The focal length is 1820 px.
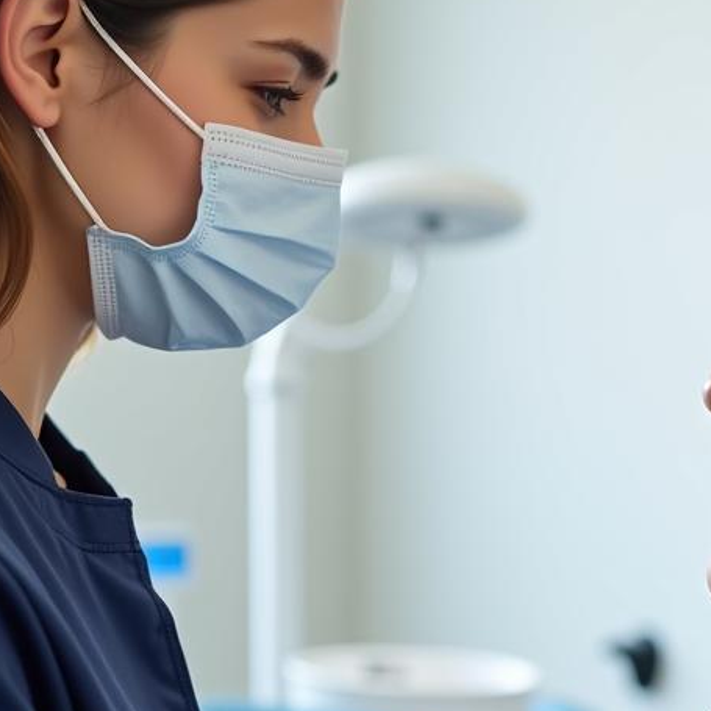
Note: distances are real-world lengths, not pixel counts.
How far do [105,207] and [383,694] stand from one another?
64.1 inches

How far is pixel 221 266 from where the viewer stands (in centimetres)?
112

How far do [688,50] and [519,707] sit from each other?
4.69 feet

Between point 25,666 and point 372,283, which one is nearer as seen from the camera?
point 25,666

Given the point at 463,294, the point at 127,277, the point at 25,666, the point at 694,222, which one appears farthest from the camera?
the point at 463,294

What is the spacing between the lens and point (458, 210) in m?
2.70

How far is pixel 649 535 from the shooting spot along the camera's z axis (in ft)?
11.4

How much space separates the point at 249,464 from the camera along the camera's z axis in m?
4.13

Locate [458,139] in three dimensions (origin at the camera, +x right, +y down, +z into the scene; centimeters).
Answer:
(23, -47, 407)

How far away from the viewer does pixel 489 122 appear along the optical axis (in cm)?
397

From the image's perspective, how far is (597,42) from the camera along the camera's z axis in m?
3.67

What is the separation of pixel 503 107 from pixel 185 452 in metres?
1.03

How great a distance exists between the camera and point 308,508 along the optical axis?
171 inches

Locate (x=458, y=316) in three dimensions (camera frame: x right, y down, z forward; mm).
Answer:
(230, -87, 4068)

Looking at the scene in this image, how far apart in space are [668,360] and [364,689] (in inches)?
44.3

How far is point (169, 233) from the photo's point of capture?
1083mm

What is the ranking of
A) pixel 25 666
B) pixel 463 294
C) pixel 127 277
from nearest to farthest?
pixel 25 666 < pixel 127 277 < pixel 463 294

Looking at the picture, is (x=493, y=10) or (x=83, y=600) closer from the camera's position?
(x=83, y=600)

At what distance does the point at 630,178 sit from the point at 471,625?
3.56 feet

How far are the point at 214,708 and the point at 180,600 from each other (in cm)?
176

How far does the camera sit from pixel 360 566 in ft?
14.4

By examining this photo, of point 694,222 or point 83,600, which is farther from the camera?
point 694,222

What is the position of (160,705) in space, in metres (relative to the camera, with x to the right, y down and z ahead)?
(-0.11, 0.20, 1.02)
